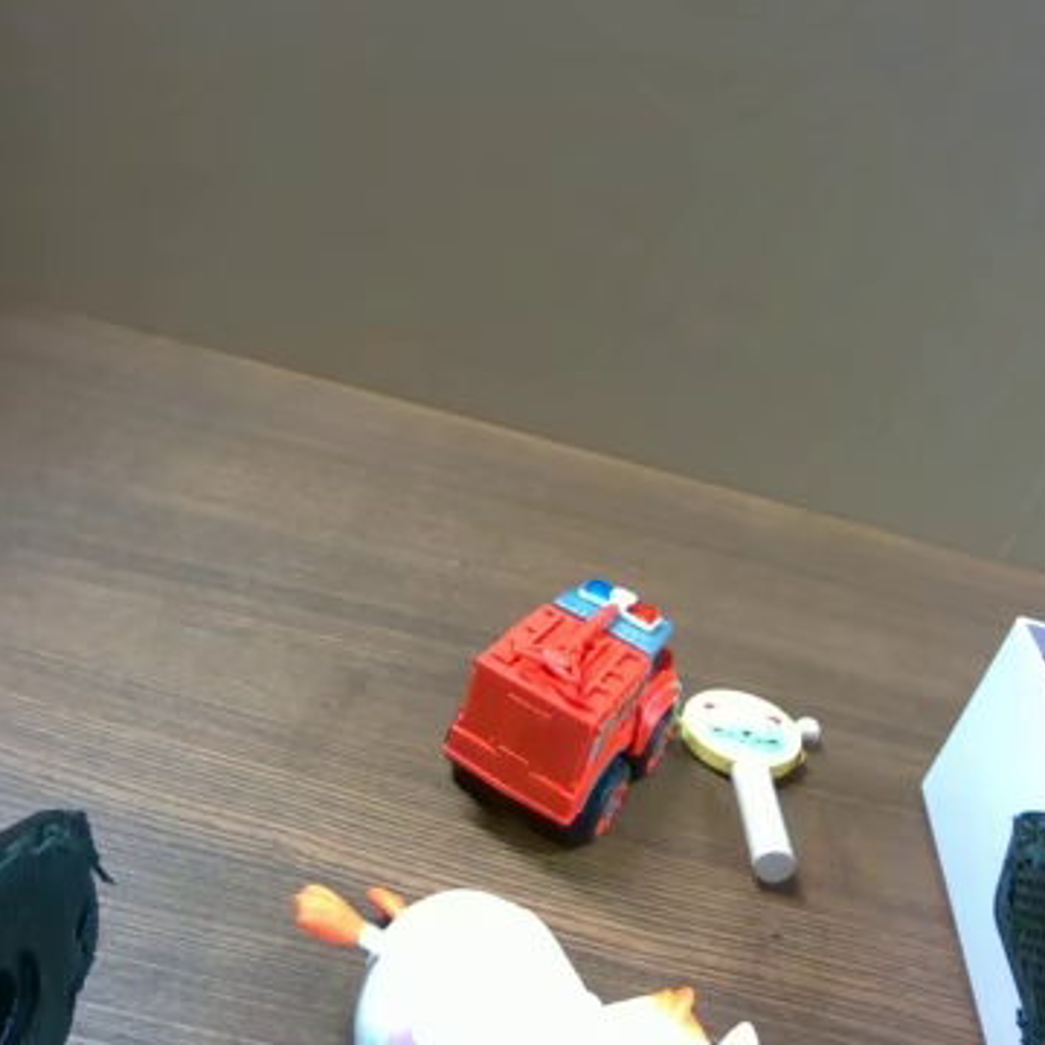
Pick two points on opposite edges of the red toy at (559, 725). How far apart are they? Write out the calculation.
Real span ≈ 8.5 cm
Edge pixels: (520, 805), (628, 590)
Apparent span = √((628 - 520)² + (805 - 590)²) = 241 px
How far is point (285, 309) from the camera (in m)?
0.61
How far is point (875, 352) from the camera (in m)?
0.57
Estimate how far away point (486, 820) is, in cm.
33.1
